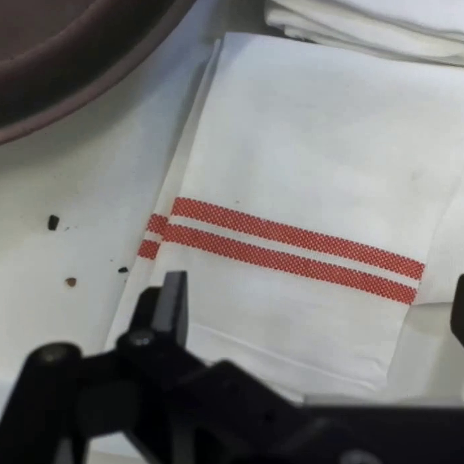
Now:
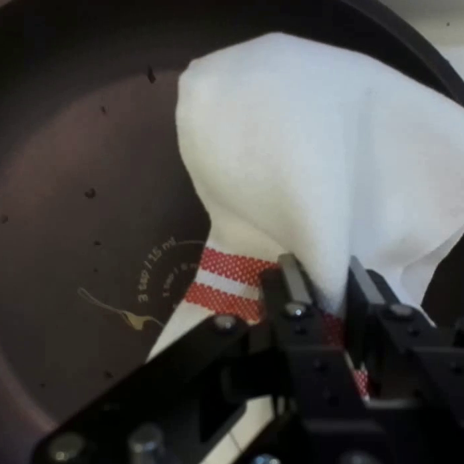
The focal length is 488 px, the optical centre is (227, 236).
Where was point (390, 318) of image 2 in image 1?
on the gripper
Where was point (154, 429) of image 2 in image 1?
on the gripper
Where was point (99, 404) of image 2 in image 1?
on the gripper
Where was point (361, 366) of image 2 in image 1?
on the gripper
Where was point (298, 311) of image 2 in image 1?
on the gripper
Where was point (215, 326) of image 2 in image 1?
on the gripper
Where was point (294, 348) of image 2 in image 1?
on the gripper
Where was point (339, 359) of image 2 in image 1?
on the gripper
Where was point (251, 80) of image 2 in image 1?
out of view
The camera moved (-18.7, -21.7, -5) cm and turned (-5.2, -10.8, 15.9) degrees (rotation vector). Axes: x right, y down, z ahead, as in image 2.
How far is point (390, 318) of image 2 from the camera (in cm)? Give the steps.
Same point in image 1: it moves with the camera, so can't triangulate
Estimated depth ≈ 12.5 cm
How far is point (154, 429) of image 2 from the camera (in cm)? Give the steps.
Same point in image 1: it moves with the camera, so can't triangulate
Estimated depth ≈ 8.9 cm
